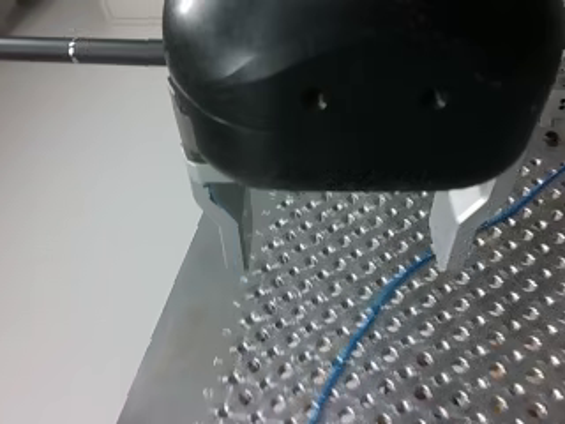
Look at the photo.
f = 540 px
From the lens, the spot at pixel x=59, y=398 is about 1134 mm away.
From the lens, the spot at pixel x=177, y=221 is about 1385 mm away.
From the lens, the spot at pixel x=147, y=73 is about 1780 mm away.
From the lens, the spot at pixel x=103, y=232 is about 1397 mm away.
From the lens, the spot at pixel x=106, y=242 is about 1374 mm away.
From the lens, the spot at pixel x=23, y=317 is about 1270 mm away.
